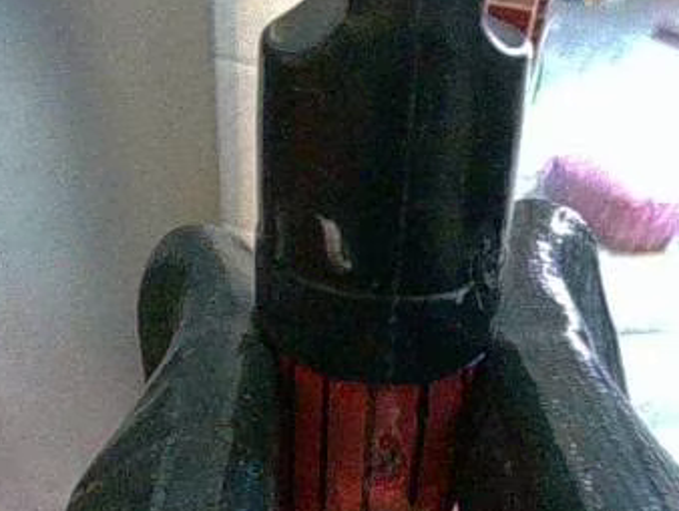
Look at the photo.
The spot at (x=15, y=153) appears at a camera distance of 58.9 centimeters.
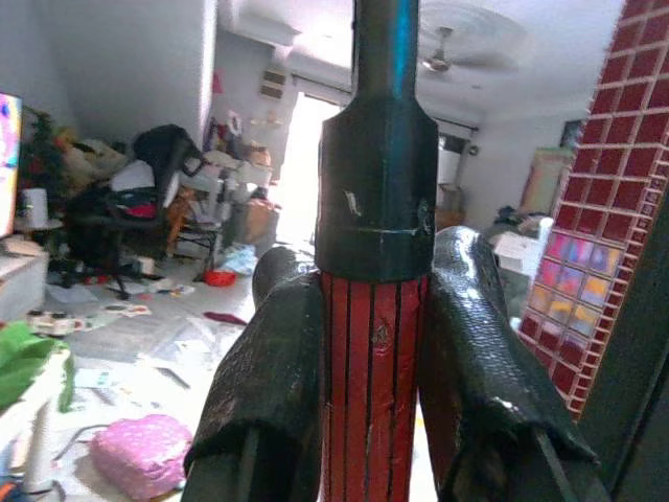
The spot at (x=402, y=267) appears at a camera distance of 7.6 centimeters.
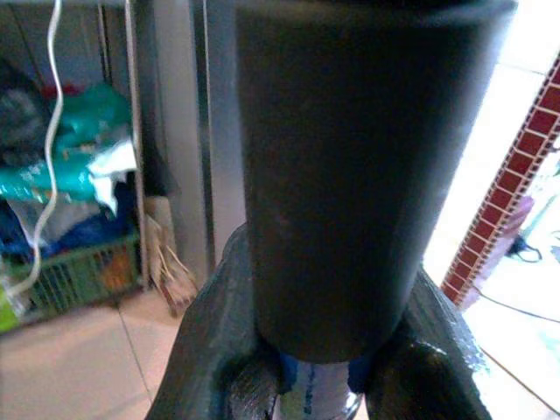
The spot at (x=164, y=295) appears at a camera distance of 107.4 centimeters.
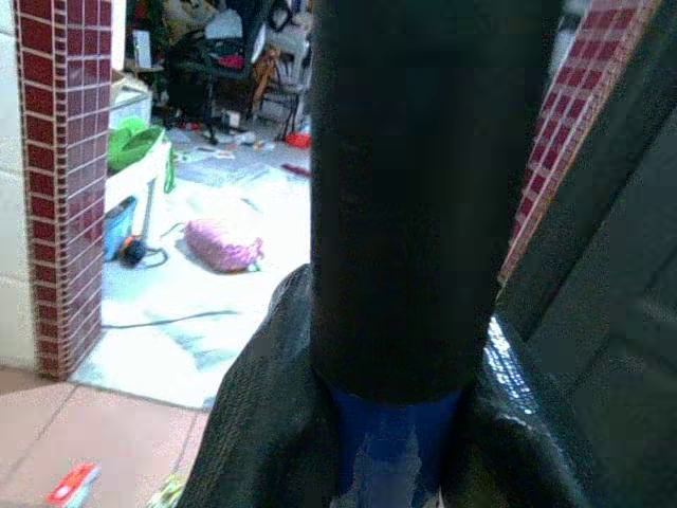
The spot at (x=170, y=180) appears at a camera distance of 148.3 centimeters.
